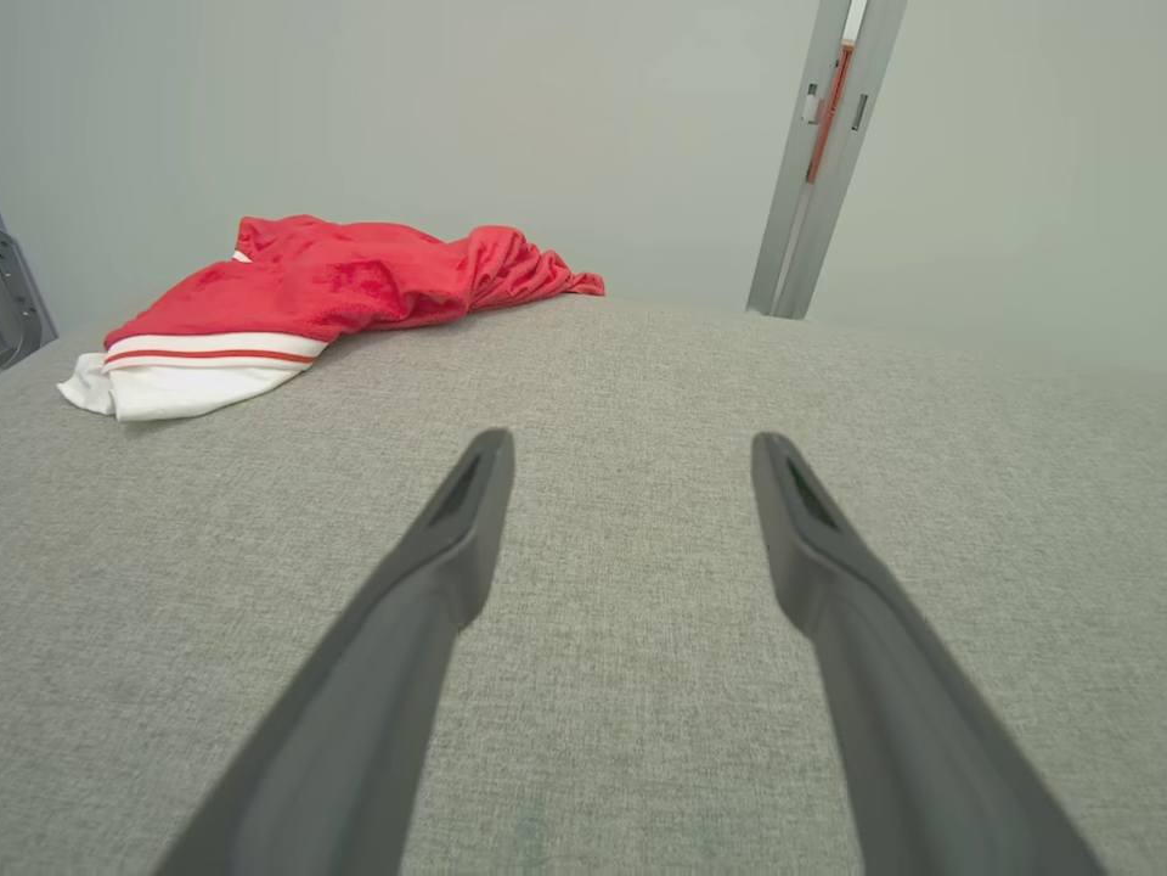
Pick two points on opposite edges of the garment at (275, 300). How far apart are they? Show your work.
Actual size ≈ 26.0 cm
Endpoints: (78, 359), (515, 229)
Size in pixels = √((515 − 78)² + (359 − 229)²) = 456 px
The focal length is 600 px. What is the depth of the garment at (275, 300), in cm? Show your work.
Depth = focal length × actual size ÷ size in pixels = 600 × 26.0 ÷ 456 = 34.2 cm
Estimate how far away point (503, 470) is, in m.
0.10
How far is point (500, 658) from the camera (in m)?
0.19
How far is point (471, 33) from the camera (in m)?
0.61
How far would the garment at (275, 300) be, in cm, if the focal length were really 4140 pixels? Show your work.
Depth = focal length × actual size ÷ size in pixels = 4140 × 26.0 ÷ 456 = 236.1 cm
